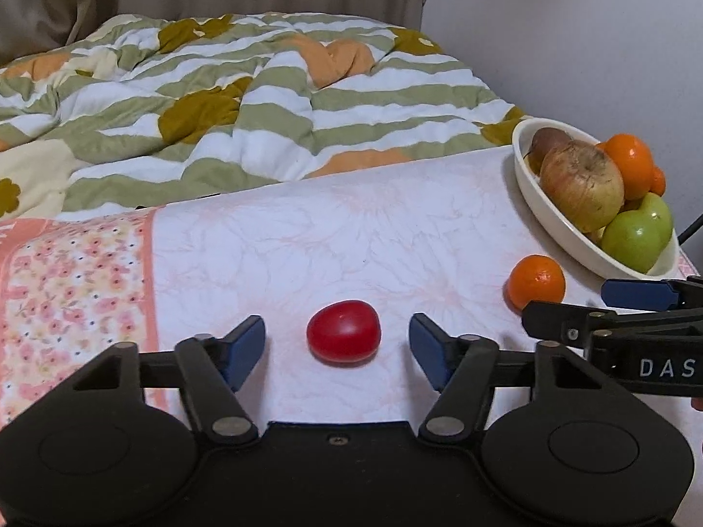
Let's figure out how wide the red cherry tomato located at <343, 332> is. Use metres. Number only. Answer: 0.034
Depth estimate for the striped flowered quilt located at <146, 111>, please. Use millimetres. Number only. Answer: 553
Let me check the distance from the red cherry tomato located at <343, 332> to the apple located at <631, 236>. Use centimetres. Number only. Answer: 22.1
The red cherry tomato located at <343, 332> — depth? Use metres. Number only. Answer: 0.160
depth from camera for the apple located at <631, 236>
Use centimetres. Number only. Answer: 20.1
